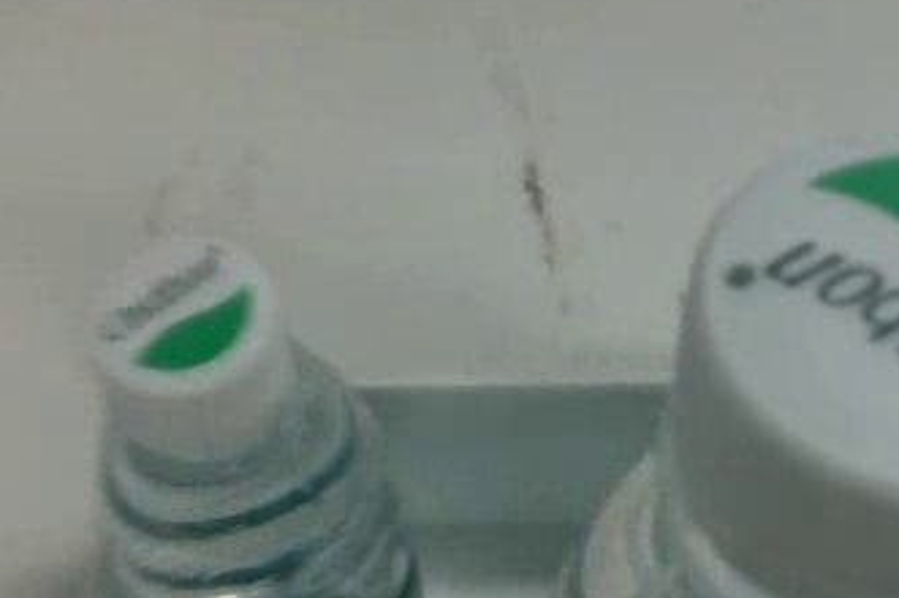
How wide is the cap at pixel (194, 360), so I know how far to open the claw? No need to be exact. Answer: 0.03 m.
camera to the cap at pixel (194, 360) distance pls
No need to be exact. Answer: 0.26 m.
